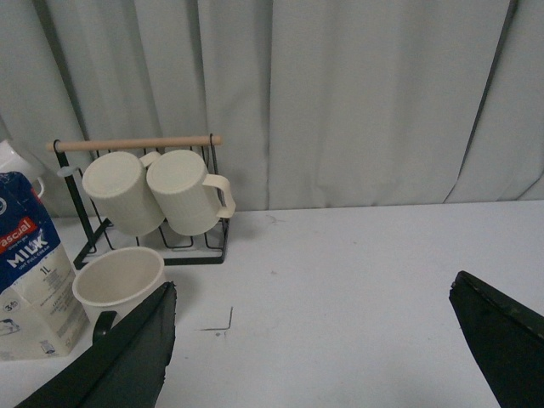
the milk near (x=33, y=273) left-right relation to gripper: Left
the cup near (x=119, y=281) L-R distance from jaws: 197 mm left
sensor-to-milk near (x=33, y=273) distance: 336 mm
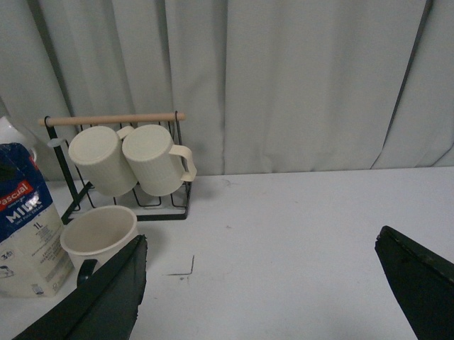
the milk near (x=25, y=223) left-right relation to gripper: Left
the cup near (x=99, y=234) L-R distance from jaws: 197 mm left
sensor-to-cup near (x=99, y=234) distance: 414 mm
